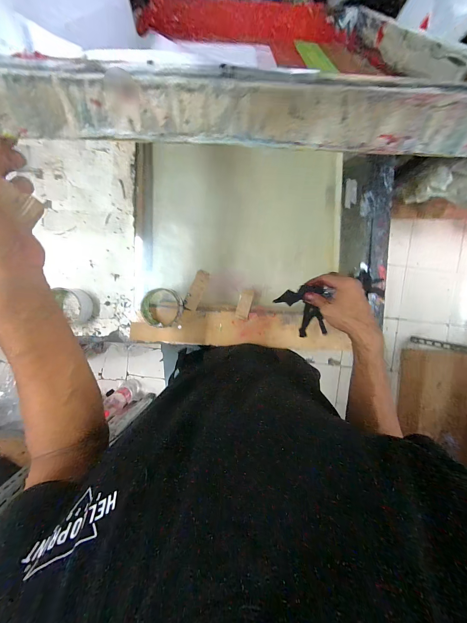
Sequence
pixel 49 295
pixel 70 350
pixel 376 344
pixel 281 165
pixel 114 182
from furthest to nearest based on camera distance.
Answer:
pixel 281 165 → pixel 114 182 → pixel 376 344 → pixel 70 350 → pixel 49 295

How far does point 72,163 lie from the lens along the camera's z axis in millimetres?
518

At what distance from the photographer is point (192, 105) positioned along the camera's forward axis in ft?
0.539

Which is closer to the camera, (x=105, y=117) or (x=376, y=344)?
(x=105, y=117)

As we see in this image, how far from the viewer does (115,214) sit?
53.4 centimetres

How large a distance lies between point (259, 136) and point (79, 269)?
50.7 cm

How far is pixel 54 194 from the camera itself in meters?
0.526

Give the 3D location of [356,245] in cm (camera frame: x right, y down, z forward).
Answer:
(27.9, -15.0, 55.3)

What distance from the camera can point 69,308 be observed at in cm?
54.3

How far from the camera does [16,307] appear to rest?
0.729ft

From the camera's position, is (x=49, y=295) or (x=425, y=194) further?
(x=425, y=194)

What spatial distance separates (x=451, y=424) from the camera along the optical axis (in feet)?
4.135

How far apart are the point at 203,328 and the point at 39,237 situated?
0.400m

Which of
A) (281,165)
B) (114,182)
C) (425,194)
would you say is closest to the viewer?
(114,182)

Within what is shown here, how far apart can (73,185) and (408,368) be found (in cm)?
172.2

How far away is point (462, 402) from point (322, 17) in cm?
158.5

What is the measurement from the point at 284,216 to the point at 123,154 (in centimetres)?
38.4

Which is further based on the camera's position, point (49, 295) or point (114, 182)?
point (114, 182)

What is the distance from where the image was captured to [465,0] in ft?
1.090

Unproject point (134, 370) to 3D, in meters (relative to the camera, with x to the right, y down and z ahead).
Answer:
(-0.538, 0.323, 1.322)

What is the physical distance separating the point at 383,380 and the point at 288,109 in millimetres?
366

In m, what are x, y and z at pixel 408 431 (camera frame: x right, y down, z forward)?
(1.015, 0.698, 1.409)

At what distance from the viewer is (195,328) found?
1.819 ft
